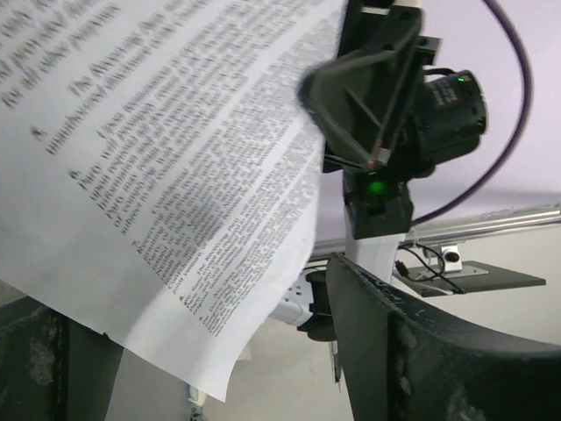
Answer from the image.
Prompt: Which is nearer to us in this shot, the surface at column 67, row 388 or the surface at column 454, row 294? Reply in plain English.
Response: Between the surface at column 67, row 388 and the surface at column 454, row 294, the one more in the foreground is the surface at column 67, row 388.

Prompt: distance the surface at column 401, row 54 and the surface at column 532, row 157
Reply in plain English.
Response: The actual distance between the surface at column 401, row 54 and the surface at column 532, row 157 is close to 0.660 m.

Prompt: What is the depth value of the surface at column 388, row 234? Reply in plain English.
Response: The estimated depth of the surface at column 388, row 234 from the camera is 0.381 m.

Prompt: ok so the surface at column 488, row 156 and the surface at column 303, row 363, which one is further away from the camera in this shot
Reply in plain English.
Response: Of the two, the surface at column 488, row 156 and the surface at column 303, row 363, the farther is the surface at column 303, row 363.

Prompt: Quick check: how far is the surface at column 67, row 388 from the surface at column 303, row 363? Reply in plain English.
Response: A string stretched from the surface at column 67, row 388 to the surface at column 303, row 363 would measure 1.749 m.

Prompt: depth of the surface at column 532, row 157
Reply in plain English.
Response: The estimated depth of the surface at column 532, row 157 from the camera is 0.760 m.

